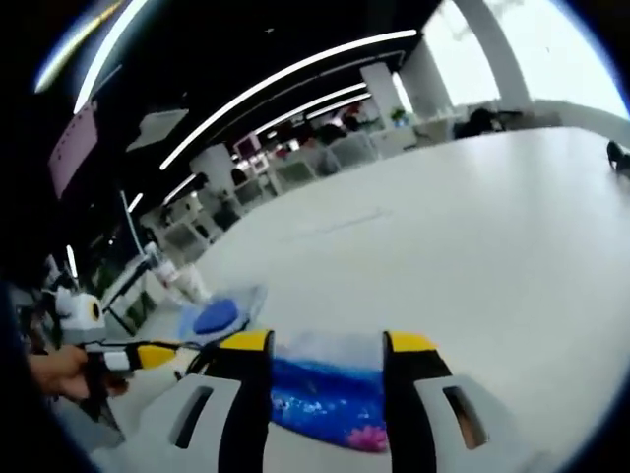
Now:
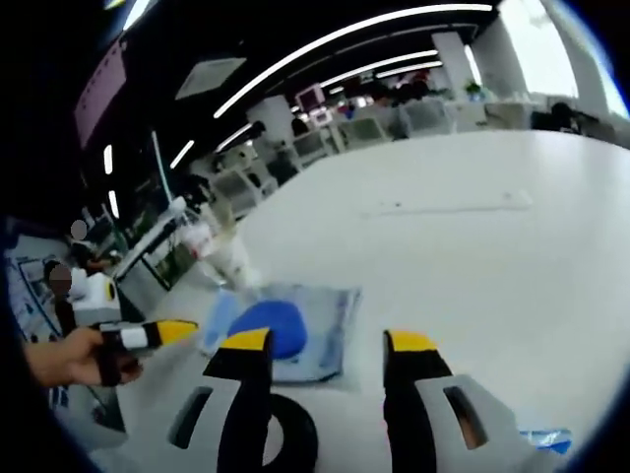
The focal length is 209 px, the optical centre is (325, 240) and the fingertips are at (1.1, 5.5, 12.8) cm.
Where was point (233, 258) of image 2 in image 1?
[191, 280]
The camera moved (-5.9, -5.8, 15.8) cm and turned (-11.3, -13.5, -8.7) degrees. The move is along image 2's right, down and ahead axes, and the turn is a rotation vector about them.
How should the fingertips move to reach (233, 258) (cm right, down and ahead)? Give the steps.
Match in image 1: (191, 280)
Lens distortion: too large to triangulate
Depth by eye ≈ 28.9 cm
Right of the camera ≈ -13.6 cm
Down from the camera ≈ 2.7 cm
Offset = (right, down, depth) − fingertips = (-13.6, 2.7, 28.9) − (1.1, 5.5, 12.8) = (-14.7, -2.8, 16.1) cm
Between the fingers? no
